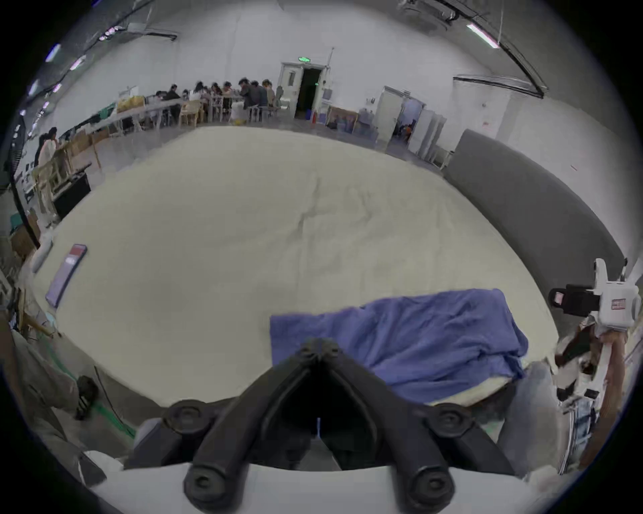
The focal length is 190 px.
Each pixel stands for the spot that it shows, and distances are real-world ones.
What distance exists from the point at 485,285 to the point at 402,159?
536.5 cm

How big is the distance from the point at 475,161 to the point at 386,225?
122.5cm

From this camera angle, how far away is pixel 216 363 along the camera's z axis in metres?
0.180

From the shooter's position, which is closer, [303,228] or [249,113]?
[303,228]

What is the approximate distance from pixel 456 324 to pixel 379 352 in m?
0.170

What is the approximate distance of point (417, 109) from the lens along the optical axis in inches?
209.16

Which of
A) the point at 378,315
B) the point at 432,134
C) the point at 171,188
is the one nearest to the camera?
the point at 378,315

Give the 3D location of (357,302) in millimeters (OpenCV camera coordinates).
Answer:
(56, 69, 290)

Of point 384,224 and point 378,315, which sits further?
point 384,224

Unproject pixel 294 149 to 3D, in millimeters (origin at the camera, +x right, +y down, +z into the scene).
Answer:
(-130, -516, 804)

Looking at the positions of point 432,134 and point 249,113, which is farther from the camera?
point 432,134

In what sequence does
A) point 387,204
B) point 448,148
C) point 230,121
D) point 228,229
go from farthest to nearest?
point 448,148
point 230,121
point 387,204
point 228,229

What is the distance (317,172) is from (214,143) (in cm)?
58.6

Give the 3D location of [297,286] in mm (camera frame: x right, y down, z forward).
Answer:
(-37, 43, 287)

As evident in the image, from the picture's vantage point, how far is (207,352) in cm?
18.6

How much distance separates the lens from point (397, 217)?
0.521m

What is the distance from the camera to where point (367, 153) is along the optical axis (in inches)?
43.52

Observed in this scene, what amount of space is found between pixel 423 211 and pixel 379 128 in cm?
726.2

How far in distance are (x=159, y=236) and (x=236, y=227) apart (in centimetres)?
16.6

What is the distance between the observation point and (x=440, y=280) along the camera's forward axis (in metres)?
0.371

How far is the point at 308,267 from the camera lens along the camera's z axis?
31.7 centimetres

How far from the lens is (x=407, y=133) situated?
6.322m

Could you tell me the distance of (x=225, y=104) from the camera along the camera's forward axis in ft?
11.174
